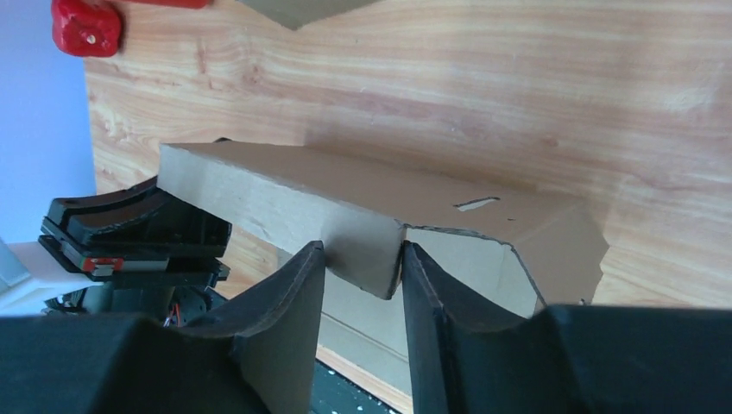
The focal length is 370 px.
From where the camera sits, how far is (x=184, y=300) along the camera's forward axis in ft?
1.68

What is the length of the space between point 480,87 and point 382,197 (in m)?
0.13

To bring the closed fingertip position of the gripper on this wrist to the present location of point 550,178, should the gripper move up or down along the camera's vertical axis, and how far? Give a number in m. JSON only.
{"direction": "up", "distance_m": 0.035}

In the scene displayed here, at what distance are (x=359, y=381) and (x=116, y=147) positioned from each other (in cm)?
50.6

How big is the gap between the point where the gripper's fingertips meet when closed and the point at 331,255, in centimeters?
0.8

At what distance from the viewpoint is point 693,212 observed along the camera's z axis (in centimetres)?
19.3

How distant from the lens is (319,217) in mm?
153

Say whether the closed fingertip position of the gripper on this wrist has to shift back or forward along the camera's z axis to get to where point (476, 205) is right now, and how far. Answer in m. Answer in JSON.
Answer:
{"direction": "forward", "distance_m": 0.030}

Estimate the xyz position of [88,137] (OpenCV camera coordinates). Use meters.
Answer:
(-0.489, -0.120, 0.654)

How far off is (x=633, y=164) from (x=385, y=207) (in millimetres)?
154

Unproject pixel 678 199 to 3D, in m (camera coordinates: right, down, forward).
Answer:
(0.169, -0.003, 0.196)

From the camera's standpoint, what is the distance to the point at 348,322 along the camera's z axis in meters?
0.35

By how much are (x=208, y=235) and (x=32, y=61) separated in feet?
1.82

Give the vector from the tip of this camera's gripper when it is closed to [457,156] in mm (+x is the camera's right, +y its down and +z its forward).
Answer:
(73, -52, 113)

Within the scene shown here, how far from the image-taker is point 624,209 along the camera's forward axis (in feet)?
0.69

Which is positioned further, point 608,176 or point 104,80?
point 104,80

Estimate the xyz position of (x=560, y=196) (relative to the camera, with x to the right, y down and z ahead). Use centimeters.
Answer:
(12.0, -0.5, 22.2)

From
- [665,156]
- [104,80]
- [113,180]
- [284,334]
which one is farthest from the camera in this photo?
[113,180]

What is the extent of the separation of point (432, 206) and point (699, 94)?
5.94 inches

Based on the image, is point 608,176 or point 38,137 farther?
point 38,137

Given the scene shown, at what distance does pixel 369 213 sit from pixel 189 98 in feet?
1.26

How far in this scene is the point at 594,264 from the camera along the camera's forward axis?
201 mm

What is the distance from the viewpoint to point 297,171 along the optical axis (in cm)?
19.9

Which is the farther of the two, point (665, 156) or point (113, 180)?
point (113, 180)

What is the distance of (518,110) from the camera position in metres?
0.23

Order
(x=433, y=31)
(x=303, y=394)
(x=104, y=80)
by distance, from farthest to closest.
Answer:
(x=104, y=80) > (x=433, y=31) > (x=303, y=394)

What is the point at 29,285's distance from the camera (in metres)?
0.18
